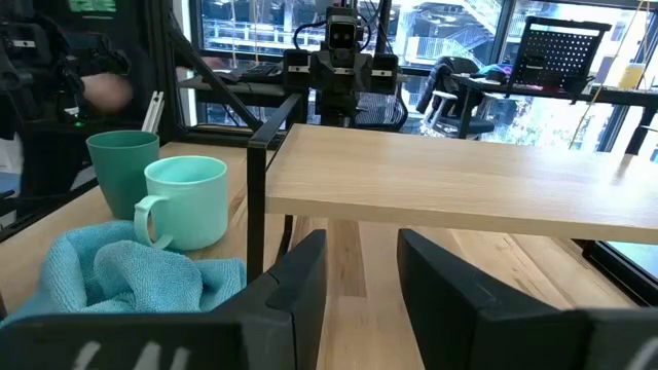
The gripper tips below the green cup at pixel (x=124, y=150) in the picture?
Yes.
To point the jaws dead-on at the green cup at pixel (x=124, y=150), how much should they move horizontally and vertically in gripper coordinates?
25.8 centimeters to the left, 4.1 centimeters down.
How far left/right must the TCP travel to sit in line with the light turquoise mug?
16.8 centimeters to the left.
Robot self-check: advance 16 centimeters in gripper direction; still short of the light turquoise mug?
Yes.
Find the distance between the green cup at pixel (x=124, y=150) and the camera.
38.6 centimeters.
